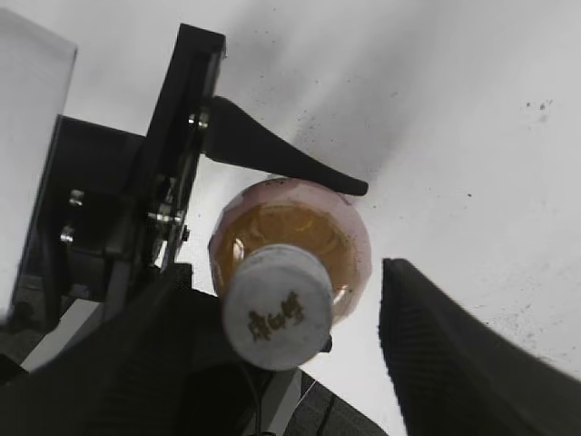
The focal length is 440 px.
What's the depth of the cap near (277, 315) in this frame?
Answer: 11.1 cm
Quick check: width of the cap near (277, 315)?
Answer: 2.7 cm
